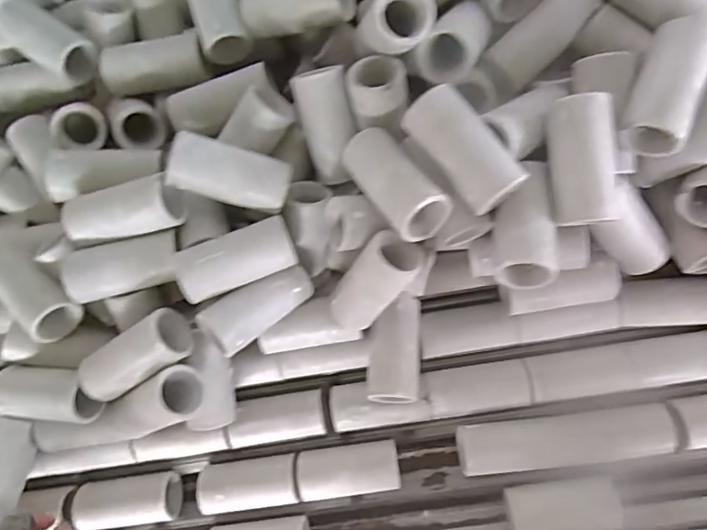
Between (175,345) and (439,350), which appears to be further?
(439,350)

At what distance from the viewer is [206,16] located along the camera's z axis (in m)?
0.425

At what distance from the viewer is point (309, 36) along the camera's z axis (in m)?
0.452

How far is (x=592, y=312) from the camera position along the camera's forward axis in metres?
0.426

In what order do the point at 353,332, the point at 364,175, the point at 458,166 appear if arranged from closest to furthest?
the point at 458,166 < the point at 364,175 < the point at 353,332

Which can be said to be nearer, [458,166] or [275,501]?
[458,166]

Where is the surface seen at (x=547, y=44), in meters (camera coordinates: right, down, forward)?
(0.147, -0.167, 0.389)

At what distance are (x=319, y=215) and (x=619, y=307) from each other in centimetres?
25.6

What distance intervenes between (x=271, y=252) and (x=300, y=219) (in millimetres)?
38

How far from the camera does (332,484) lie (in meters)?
0.431

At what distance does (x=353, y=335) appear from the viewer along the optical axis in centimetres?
41.6

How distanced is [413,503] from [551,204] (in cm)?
29.0

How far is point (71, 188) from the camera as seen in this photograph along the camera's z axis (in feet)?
1.314

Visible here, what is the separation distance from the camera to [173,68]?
1.355 ft

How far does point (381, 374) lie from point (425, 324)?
60 mm

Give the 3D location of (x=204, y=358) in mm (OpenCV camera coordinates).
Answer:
(-116, 73, 400)

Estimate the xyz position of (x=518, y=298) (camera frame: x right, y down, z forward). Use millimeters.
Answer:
(128, 26, 401)

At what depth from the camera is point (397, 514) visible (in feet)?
1.511

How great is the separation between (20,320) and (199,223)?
16.4cm

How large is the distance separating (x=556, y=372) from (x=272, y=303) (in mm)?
241

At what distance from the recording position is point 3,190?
45.1 centimetres

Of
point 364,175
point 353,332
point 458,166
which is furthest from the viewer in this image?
point 353,332

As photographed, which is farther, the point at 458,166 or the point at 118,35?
the point at 118,35
